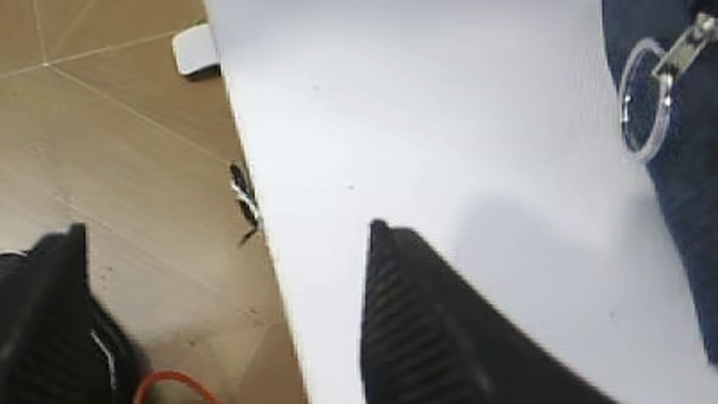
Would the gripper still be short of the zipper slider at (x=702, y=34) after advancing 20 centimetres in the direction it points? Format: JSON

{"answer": false}

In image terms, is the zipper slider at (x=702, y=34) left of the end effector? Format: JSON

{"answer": false}

